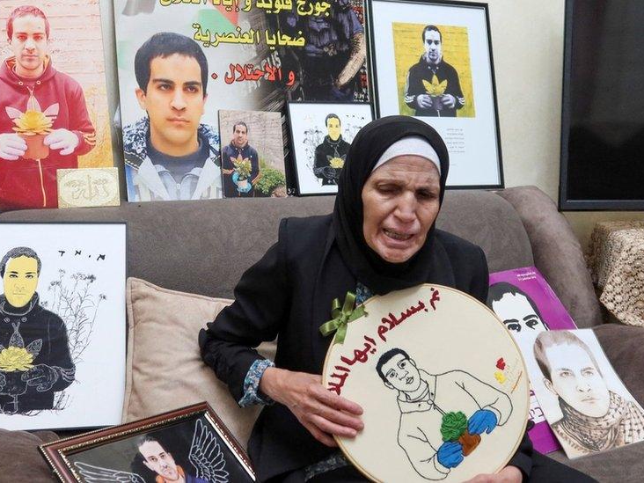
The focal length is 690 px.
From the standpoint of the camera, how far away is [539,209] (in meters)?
2.18

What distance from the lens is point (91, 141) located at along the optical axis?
1895mm

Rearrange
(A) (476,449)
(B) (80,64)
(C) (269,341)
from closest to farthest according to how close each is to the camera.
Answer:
(A) (476,449), (C) (269,341), (B) (80,64)

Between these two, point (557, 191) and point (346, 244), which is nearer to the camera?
point (346, 244)

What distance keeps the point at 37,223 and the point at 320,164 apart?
0.85 m

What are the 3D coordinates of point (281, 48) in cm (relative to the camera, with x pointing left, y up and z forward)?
(12, 59, 213)

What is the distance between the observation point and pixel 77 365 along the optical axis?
160 centimetres

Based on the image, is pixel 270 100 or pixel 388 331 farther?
pixel 270 100

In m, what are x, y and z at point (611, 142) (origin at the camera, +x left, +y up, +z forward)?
(-0.98, 0.33, 2.35)

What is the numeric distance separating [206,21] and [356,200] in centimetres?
101

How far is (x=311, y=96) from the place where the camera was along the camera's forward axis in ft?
7.13

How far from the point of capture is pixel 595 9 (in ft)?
7.49

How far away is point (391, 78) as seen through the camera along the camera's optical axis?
227cm

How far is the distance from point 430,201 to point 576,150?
1.23 meters

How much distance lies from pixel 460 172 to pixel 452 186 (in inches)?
2.5

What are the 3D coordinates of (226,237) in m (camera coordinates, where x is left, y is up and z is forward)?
(0.25, 0.01, 1.80)

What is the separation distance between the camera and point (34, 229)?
65.2 inches

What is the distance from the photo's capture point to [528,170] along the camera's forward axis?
8.43 feet

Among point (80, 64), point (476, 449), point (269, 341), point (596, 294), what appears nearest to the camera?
point (476, 449)

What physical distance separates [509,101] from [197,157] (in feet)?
3.89

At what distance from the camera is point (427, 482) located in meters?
1.21

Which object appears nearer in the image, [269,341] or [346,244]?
[346,244]

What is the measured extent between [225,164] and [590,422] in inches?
47.2
